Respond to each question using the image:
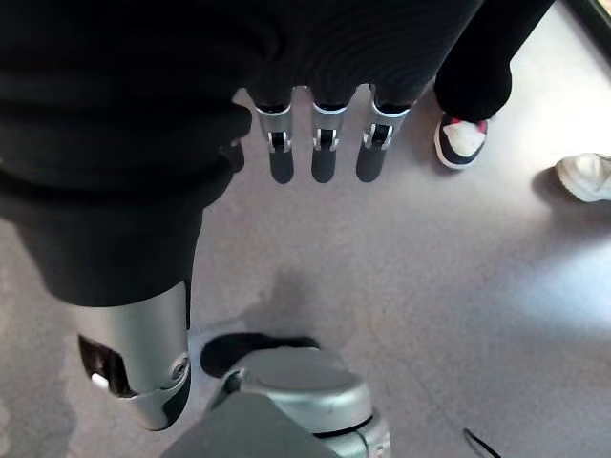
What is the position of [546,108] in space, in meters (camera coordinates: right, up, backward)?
(0.635, 0.337, -0.746)

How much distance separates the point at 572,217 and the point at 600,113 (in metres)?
0.340

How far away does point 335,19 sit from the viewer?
0.066 meters

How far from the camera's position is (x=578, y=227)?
0.665 meters

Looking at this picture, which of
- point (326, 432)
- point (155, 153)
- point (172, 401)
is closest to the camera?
point (155, 153)

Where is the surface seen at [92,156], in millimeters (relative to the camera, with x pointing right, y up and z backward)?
(-38, 17, -58)

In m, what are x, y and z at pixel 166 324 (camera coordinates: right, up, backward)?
(-0.041, -0.027, -0.100)

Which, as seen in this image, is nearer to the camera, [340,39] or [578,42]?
[340,39]

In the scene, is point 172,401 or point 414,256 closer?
point 172,401

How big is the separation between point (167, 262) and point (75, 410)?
55.8 centimetres

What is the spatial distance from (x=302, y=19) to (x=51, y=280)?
0.285ft

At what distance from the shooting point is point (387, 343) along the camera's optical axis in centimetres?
56.1

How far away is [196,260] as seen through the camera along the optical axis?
562 mm

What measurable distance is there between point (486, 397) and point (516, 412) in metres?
0.064

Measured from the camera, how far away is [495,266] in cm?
62.0

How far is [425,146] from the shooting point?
2.230 ft

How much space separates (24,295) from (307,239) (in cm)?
50.0

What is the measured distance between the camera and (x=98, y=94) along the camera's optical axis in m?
0.053

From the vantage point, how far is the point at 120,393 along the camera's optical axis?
0.111 m

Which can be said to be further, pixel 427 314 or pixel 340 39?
pixel 427 314

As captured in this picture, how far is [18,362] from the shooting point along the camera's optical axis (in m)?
0.480

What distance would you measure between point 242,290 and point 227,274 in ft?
0.133

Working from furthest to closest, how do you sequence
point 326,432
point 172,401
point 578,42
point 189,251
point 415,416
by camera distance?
1. point 578,42
2. point 415,416
3. point 326,432
4. point 172,401
5. point 189,251
